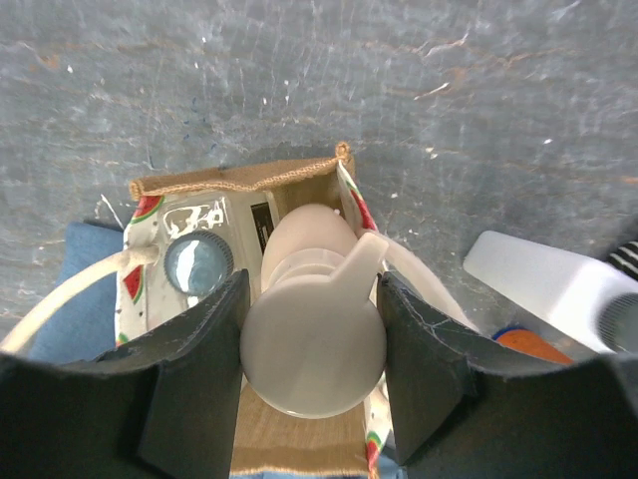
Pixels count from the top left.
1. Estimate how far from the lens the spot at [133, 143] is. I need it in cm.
37.7cm
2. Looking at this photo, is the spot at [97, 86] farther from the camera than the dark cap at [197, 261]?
yes
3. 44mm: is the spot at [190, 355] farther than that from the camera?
yes
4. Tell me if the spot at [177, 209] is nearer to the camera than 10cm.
no
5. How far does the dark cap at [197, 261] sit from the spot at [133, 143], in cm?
23.4cm
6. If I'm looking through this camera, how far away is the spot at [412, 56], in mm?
357mm
